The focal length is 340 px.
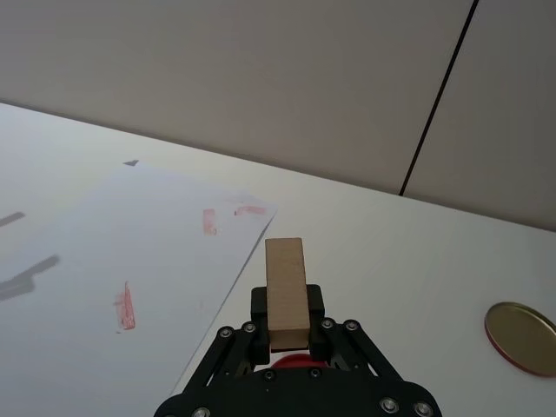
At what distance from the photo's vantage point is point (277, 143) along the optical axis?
43.9cm

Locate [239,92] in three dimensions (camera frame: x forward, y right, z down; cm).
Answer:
(40.7, -4.4, -13.9)

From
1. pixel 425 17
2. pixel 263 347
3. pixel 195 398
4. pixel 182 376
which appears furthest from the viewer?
pixel 425 17

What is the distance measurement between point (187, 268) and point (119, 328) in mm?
77

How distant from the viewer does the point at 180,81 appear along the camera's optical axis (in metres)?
0.419

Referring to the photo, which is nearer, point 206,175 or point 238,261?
point 238,261

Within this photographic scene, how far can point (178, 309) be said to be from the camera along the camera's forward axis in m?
0.289

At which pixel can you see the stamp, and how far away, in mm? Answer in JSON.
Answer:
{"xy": [287, 296], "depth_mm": 157}

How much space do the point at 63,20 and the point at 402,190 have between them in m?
0.464

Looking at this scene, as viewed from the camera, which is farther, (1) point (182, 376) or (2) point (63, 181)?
(2) point (63, 181)

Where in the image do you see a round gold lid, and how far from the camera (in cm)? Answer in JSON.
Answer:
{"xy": [520, 338], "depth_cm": 28.8}

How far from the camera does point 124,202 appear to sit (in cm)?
38.2

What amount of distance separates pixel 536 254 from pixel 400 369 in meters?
0.225

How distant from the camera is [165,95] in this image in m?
0.439

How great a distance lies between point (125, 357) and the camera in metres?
0.255

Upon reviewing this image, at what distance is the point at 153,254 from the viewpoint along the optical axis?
33.2 cm

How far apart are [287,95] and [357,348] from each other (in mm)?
315

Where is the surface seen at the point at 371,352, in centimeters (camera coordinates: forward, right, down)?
(13.1, 3.7, 5.5)

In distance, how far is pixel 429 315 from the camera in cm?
30.2
